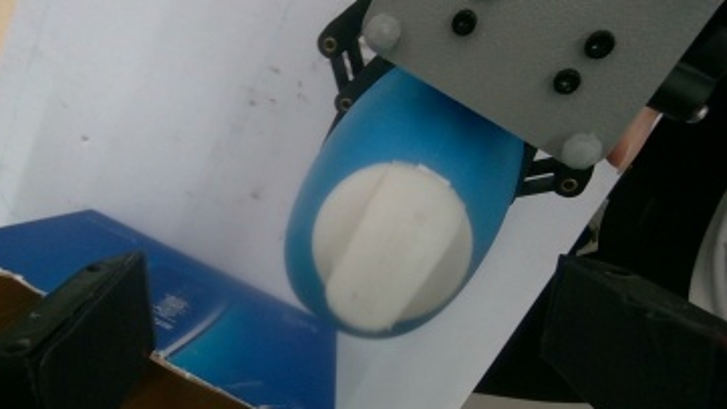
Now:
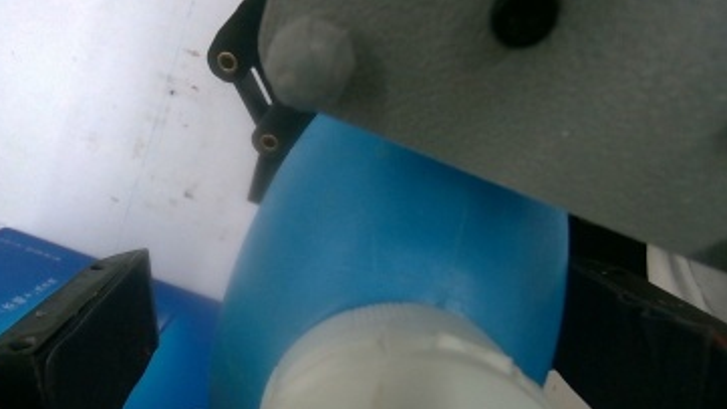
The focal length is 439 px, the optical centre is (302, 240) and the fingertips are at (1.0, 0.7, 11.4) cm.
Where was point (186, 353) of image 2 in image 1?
[244, 333]
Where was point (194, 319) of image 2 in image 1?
[248, 306]
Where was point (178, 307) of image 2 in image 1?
[233, 295]
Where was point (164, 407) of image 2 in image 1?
[228, 374]
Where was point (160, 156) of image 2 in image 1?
[234, 158]
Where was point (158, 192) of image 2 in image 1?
[227, 191]
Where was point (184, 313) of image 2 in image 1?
[239, 300]
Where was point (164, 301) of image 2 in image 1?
[221, 289]
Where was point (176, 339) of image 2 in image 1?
[235, 321]
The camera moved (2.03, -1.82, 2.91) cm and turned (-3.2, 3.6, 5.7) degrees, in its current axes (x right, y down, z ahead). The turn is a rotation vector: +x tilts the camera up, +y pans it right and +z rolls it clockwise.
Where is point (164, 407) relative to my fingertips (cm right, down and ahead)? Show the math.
In image 1: (228, 374)
Lens distortion: small
Corrected for the turn = (228, 374) rotated by (3.2, -3.6, -5.7) degrees = (213, 357)
Disparity in y = 357 - 407 = -50 px
Pixels from centre = 357 - 240 = 117 px
Depth = (focal length × move down - pixels from centre × move ahead) / disparity = (439 × (-1.82) - 117 × 2.91) / (-50) = (-798.98 - 340.47) / (-50) = -1139.45 / (-50) = 22.8 cm
Right of the camera ≈ -7.3 cm
Down from the camera ≈ 8.8 cm
Offset = (right, down, depth) - fingertips = (-7.3, 8.8, 22.8) - (1.0, 0.7, 11.4) = (-8.3, 8.1, 11.4) cm
Is that point where the fingertips would close? no
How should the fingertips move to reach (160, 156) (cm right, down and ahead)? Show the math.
In image 1: (234, 158)
Lens distortion: small
Corrected for the turn = (234, 158) rotated by (3.2, -3.6, -5.7) degrees = (195, 140)
Disparity in x = 195 - 160 = 35 px
Pixels from centre = 195 - 302 = -107 px
Depth = (focal length × move right - pixels from centre × move ahead) / disparity = (439 × 2.03 - (-107) × 2.91) / 35 = (891.17 - (-311.37)) / 35 = 1202.54 / 35 = 34.4 cm
Right of the camera = (x - centre x) × depth / focal length = (160 - 302) × 34.4 / 439 = -11.1 cm
Down from the camera = (y - centre y) × depth / focal length = (156 - 240) × 34.4 / 439 = -6.6 cm
Offset = (right, down, depth) - fingertips = (-11.1, -6.6, 34.4) - (1.0, 0.7, 11.4) = (-12.1, -7.3, 23.0) cm
Is that point where the fingertips would close? no
